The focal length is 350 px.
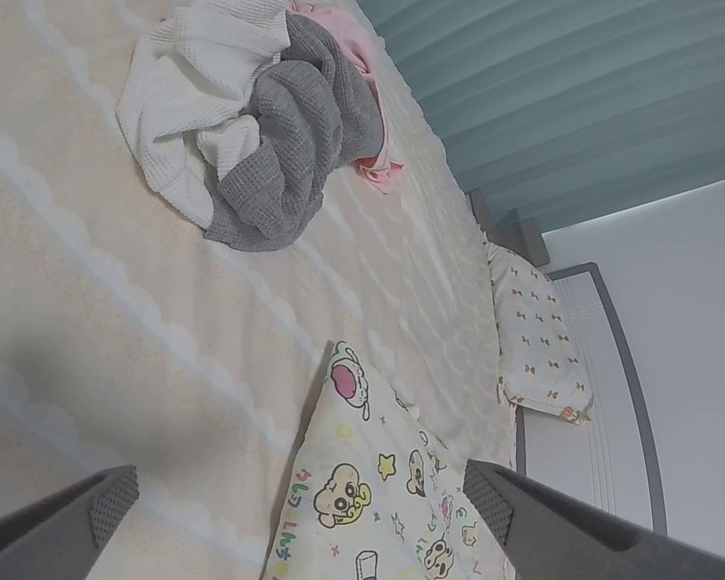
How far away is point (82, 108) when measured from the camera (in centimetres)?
14.9

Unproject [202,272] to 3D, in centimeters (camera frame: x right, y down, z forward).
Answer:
(-10.0, -1.2, 20.6)

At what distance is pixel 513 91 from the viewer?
130.4 centimetres

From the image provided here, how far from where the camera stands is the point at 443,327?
61.5 cm

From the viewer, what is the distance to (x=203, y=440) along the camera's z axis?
172 millimetres

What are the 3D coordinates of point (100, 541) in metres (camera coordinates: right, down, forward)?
(-0.060, 0.062, 0.057)

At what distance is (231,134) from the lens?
0.680 feet

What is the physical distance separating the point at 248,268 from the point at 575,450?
1.230 metres

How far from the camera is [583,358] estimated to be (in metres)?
1.223

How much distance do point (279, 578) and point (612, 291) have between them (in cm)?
163.6

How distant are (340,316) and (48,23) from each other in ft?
1.062

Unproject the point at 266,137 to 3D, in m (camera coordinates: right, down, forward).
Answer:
(-0.060, -0.100, 0.212)

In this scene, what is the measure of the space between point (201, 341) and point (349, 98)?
11.48 inches

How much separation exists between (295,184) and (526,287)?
1258mm

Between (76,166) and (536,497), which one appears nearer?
(536,497)

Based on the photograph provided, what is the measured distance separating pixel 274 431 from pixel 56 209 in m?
0.190

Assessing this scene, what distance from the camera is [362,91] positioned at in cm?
36.8

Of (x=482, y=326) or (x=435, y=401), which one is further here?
(x=482, y=326)

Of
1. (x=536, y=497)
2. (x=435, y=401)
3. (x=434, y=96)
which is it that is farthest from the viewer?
(x=434, y=96)

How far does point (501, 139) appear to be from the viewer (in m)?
1.476

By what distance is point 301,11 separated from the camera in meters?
0.354

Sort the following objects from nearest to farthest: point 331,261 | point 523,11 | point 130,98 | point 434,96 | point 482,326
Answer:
point 130,98 → point 331,261 → point 482,326 → point 523,11 → point 434,96

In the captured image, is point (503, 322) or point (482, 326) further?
point (503, 322)
